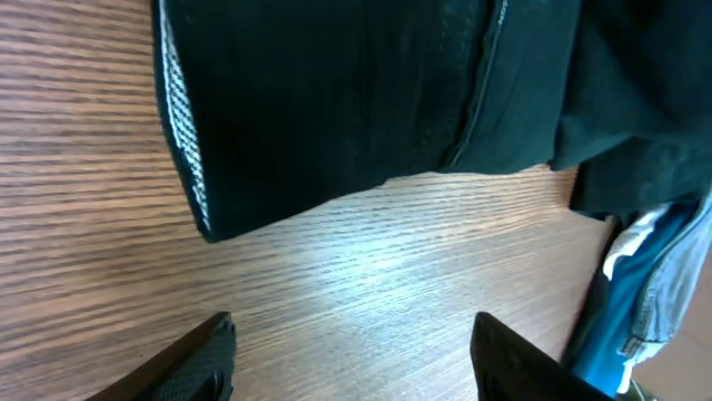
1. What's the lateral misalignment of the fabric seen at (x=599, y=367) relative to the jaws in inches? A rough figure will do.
11 in right.
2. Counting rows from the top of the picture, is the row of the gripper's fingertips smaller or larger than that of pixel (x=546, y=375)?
Smaller.
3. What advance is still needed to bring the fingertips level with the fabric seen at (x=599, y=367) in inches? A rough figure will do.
About 8 in.
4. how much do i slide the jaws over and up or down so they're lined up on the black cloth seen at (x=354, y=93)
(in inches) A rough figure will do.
0 in right / 2 in up.
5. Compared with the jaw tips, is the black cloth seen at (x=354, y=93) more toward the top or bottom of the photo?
Top.
